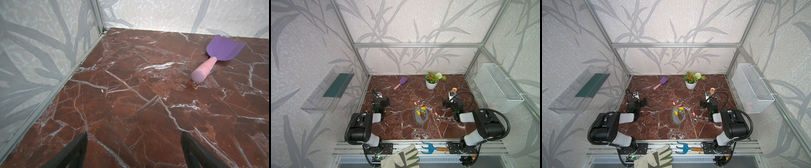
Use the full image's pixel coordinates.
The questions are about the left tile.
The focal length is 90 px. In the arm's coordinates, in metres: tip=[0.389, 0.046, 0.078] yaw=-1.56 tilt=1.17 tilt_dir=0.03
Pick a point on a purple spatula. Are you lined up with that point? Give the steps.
Purple spatula: pixel (218, 50)
Spot straight below the gripper: (135, 149)
Gap right in the image ≈ 0.230 m
Gap up in the image ≈ 0.206 m
Image right, in the arm's axes = (cos(yaw), sin(yaw)) = (cos(-1.56), sin(-1.56)) = (0.011, -1.000)
Image up, in the arm's axes = (-sin(yaw), cos(yaw)) = (1.000, 0.011)
Move = gap right × image right + gap up × image up = 0.230 × (0.011, -1.000) + 0.206 × (1.000, 0.011) = (0.209, -0.228) m
New position = tip + move = (0.389, 0.046) + (0.209, -0.228) = (0.598, -0.182) m
Distance to move = √(0.209² + (-0.228)²) = 0.309 m
Lined up (within 0.02 m)? 0.309 ≥ 0.02, so no
